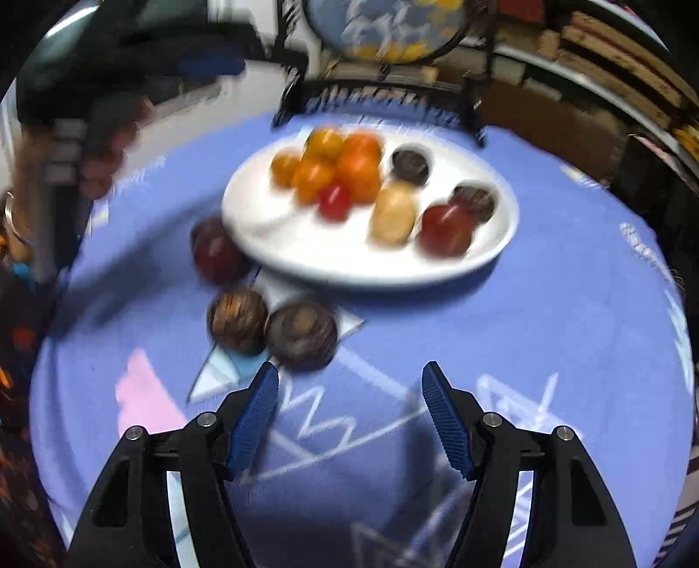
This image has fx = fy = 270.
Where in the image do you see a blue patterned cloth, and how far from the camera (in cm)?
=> (x=546, y=315), 16.2 centimetres
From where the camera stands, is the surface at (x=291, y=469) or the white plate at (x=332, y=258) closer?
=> the surface at (x=291, y=469)
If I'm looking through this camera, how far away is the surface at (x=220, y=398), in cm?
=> ~12.7 centimetres
